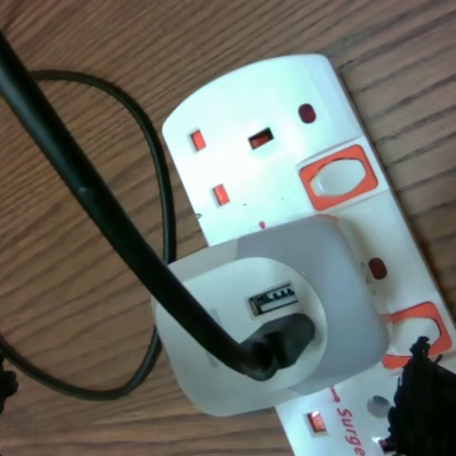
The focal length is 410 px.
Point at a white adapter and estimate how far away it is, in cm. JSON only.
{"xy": [284, 271], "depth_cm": 10.7}
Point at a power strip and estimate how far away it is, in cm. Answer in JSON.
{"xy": [278, 165], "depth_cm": 13.9}
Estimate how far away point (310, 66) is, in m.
0.14
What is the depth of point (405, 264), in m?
0.13
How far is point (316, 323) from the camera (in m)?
0.10
